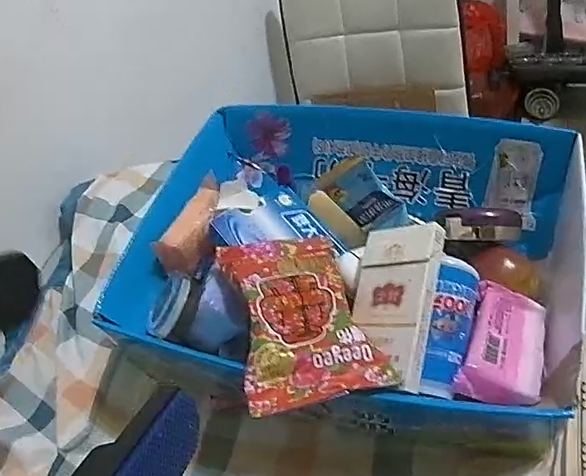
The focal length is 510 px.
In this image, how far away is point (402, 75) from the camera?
105.3 cm

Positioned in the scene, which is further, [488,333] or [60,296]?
[60,296]

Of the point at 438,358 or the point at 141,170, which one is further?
the point at 141,170

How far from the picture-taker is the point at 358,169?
0.39 meters

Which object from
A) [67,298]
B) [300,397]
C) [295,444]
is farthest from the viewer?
[67,298]

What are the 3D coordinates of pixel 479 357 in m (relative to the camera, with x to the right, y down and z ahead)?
(0.112, 0.074, 0.291)

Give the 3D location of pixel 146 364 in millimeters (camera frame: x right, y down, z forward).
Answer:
(-124, 102, 398)

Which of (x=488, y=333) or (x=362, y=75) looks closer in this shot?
(x=488, y=333)

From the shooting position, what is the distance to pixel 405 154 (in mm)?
442

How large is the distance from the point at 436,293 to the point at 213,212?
17.9cm

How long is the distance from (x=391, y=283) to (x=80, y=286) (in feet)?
1.32

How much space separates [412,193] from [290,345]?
0.736 feet

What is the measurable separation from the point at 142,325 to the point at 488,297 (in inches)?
10.45

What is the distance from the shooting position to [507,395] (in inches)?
10.88

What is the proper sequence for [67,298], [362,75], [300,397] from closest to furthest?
[300,397] < [67,298] < [362,75]

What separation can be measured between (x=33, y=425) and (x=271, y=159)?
0.37 meters

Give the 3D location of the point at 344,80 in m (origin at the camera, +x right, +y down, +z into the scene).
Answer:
(0.109, -0.364, 1.130)

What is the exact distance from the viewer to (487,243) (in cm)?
37.1

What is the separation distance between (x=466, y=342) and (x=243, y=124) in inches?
12.00

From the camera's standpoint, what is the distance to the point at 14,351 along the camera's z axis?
0.53m

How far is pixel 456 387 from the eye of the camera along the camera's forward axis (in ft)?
0.94

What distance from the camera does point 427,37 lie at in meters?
0.97

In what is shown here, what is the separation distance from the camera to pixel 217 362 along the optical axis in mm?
310
